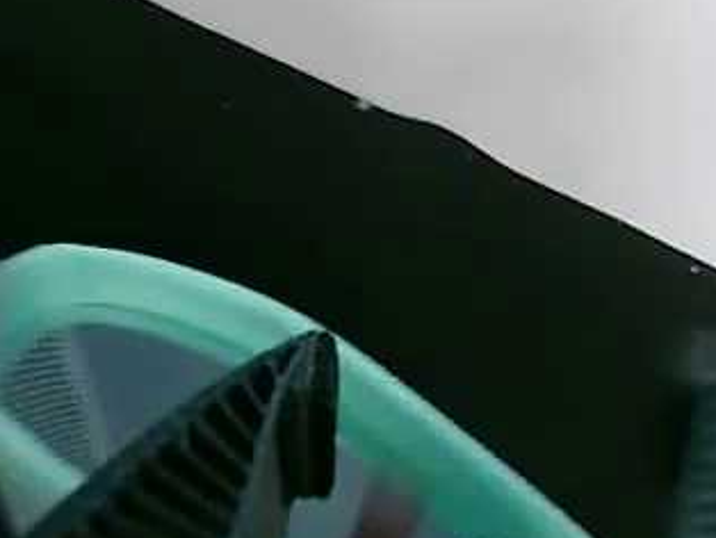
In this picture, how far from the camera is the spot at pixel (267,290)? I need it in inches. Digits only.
17.7
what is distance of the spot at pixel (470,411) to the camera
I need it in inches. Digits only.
16.0
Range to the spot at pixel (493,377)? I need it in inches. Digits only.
16.4
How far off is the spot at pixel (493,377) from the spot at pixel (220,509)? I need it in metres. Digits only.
0.320
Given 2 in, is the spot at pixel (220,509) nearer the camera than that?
No
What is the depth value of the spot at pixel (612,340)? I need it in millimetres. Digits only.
427
